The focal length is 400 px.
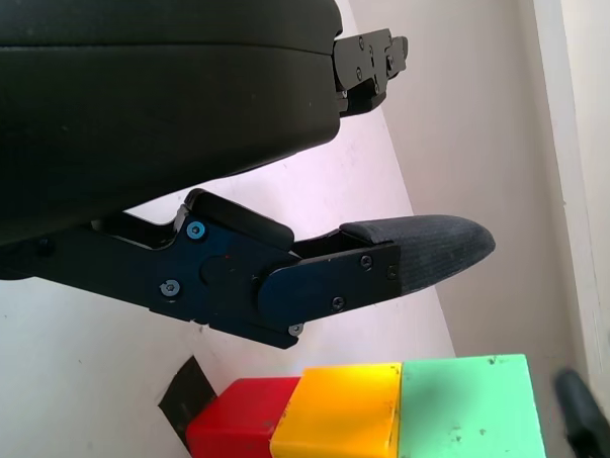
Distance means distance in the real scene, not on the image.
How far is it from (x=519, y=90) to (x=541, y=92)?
0.02 metres

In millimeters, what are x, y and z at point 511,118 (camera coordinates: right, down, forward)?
(236, -126, 449)

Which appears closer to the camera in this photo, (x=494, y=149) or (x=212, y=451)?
(x=212, y=451)

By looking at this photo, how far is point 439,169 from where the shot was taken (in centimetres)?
50.5

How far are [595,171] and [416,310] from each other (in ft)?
0.89

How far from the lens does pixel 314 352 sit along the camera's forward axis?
0.28m

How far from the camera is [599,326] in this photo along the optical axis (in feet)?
1.63

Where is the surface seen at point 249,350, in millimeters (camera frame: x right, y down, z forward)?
(-30, 66, 217)

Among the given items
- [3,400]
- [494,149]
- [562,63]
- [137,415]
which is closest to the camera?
[3,400]

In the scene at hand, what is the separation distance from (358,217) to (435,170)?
7.48 inches

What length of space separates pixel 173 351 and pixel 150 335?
0.57 inches

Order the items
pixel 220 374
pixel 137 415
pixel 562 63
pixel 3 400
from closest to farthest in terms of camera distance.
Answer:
pixel 3 400
pixel 137 415
pixel 220 374
pixel 562 63

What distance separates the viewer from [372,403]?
0.497ft

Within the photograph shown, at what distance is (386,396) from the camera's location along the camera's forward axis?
15.3 centimetres

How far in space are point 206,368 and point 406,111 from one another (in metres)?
0.40

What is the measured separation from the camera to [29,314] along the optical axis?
4.99 inches

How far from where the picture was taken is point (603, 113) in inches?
17.14

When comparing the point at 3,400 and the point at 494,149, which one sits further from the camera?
the point at 494,149

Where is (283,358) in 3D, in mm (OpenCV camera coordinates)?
(-13, 79, 243)

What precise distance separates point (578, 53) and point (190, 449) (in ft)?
1.66

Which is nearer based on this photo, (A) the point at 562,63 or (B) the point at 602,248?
(A) the point at 562,63

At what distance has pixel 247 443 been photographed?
15.6cm

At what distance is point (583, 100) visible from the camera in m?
0.43
